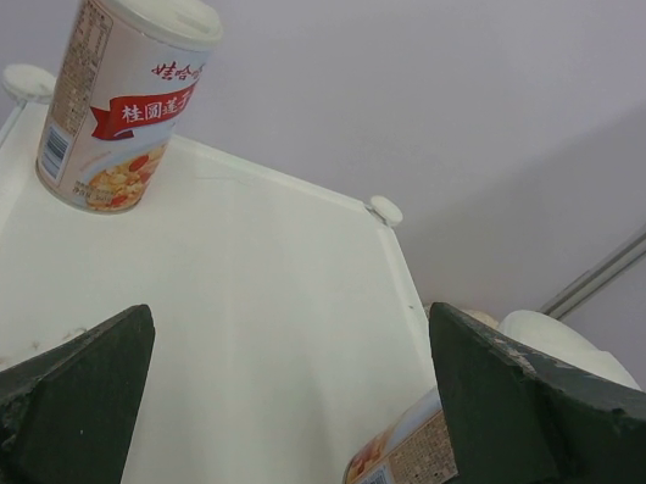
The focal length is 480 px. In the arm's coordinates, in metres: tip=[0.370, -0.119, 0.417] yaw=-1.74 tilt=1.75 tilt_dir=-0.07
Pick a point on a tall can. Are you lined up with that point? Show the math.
Tall can: pixel (144, 37)
Going straight down, the gripper lands at: (181, 458)
Error right in the image: about -0.083 m
Error up in the image: about 0.122 m
Image right, in the arm's axes = (cos(yaw), sin(yaw)) = (cos(-1.74), sin(-1.74)) = (-0.168, -0.986)
Image up, in the arm's axes = (-sin(yaw), cos(yaw)) = (0.986, -0.168)
Move = error right * image right + error up * image up = -0.083 * (-0.168, -0.986) + 0.122 * (0.986, -0.168) = (0.134, 0.061) m
Target = tip + move = (0.370, -0.119) + (0.134, 0.061) = (0.504, -0.058) m
Distance to move = sqrt(0.134^2 + 0.061^2) = 0.147 m
Lined up (within 0.02 m)? 0.147 >= 0.02, so no
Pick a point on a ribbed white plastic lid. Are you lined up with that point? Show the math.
Ribbed white plastic lid: pixel (155, 4)
Going straight down, the gripper lands at: (181, 458)
Error right in the image: about -0.084 m
Error up in the image: about 0.138 m
Image right, in the arm's axes = (cos(yaw), sin(yaw)) = (cos(-1.74), sin(-1.74)) = (-0.168, -0.986)
Image up, in the arm's axes = (-sin(yaw), cos(yaw)) = (0.986, -0.168)
Move = error right * image right + error up * image up = -0.084 * (-0.168, -0.986) + 0.138 * (0.986, -0.168) = (0.150, 0.060) m
Target = tip + move = (0.370, -0.119) + (0.150, 0.060) = (0.520, -0.059) m
Distance to move = sqrt(0.150^2 + 0.060^2) = 0.162 m
Lined up (within 0.02 m)? 0.162 >= 0.02, so no
